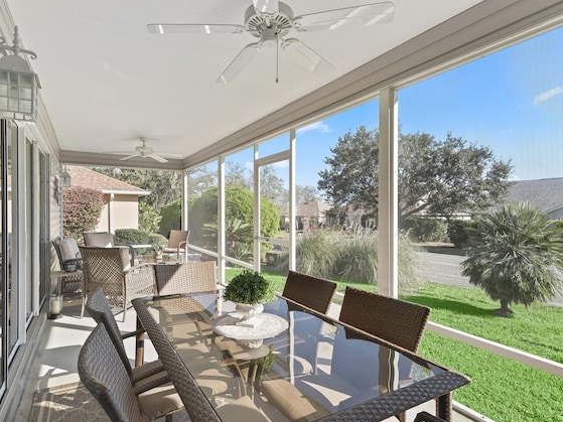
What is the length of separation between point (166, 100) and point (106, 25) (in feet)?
5.53

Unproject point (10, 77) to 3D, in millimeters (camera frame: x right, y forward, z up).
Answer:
(-1246, 1545, 615)

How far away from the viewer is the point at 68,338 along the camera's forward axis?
3.67 m

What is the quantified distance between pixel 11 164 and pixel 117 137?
371 cm

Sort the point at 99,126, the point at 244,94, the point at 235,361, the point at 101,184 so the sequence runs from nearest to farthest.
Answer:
the point at 235,361 → the point at 244,94 → the point at 99,126 → the point at 101,184

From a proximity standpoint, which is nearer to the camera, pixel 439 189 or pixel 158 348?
pixel 158 348

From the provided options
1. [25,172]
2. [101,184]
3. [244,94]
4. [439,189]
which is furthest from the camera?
[101,184]

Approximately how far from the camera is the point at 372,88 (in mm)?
3016

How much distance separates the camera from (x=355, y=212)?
340 centimetres

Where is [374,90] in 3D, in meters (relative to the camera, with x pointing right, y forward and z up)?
(0.81, 3.01, 1.05)

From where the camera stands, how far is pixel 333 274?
3.71m

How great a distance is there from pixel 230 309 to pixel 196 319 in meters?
0.26

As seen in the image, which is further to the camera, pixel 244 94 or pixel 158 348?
pixel 244 94

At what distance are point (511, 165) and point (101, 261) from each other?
4.34 m

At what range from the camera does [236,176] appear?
20.2 feet

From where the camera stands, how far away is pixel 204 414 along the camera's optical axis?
112 cm

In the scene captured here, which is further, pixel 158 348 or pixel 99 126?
pixel 99 126

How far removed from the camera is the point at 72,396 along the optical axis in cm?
251

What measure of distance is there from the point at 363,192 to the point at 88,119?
4.08 meters

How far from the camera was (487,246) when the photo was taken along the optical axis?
7.69 feet

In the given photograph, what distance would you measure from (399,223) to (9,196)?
3.06 m

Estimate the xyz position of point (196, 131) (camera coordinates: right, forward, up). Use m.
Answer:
(-1.41, 5.64, 1.32)

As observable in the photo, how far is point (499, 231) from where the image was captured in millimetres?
2287
